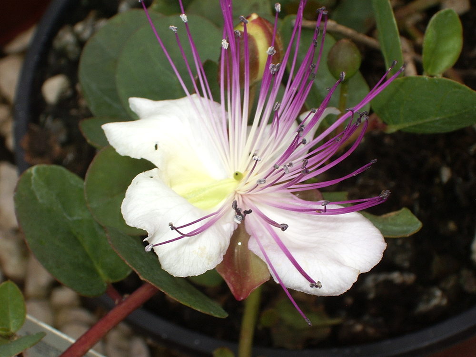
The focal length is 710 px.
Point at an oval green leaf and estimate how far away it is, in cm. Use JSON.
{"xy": [65, 231], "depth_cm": 16.6}
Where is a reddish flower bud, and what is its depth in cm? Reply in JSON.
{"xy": [257, 47], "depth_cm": 14.9}
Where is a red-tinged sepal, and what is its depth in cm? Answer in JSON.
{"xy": [242, 266], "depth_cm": 14.2}
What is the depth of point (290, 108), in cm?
15.1
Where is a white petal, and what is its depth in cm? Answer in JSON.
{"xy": [317, 247], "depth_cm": 14.1}
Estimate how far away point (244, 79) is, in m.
0.15
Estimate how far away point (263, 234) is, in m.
0.14
